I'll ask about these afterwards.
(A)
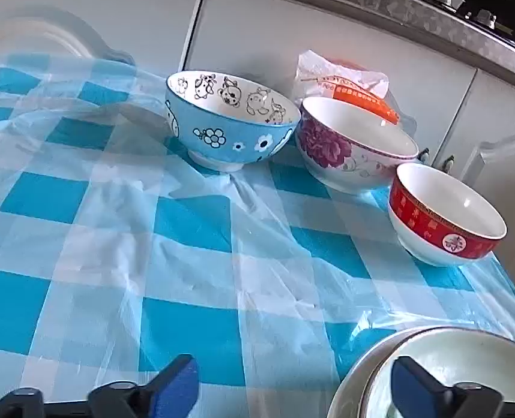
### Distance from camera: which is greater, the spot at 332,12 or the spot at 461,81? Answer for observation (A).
spot at 461,81

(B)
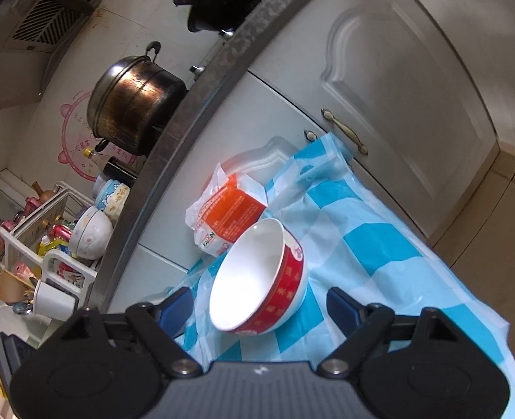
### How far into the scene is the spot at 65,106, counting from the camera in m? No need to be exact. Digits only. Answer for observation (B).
0.72

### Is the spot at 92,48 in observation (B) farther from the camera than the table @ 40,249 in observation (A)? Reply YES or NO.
YES

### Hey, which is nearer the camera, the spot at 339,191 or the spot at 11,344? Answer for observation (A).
spot at 11,344

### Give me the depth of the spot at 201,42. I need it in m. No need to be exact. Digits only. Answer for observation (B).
0.72

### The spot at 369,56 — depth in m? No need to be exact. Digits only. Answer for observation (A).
0.53

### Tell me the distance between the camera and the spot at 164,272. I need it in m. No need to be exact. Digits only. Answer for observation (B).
0.50

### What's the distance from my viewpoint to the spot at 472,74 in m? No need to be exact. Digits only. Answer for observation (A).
0.57

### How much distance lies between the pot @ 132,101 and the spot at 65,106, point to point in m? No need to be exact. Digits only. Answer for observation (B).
0.54

